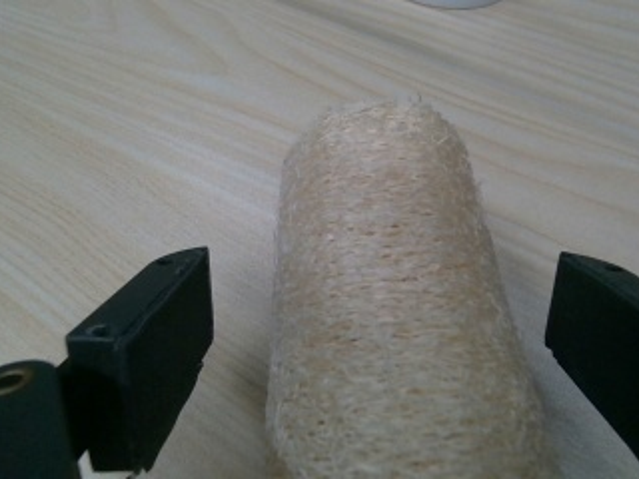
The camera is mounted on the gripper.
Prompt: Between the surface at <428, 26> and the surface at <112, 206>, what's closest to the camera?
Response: surface at <112, 206>

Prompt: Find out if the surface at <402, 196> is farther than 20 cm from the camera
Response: Nope.

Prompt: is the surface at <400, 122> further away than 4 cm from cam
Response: Yep.

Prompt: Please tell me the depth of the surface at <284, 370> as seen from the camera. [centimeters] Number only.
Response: 7.2

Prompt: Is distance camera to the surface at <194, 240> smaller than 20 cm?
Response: Yep.

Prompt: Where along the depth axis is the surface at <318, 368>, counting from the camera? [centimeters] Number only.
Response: 6.7

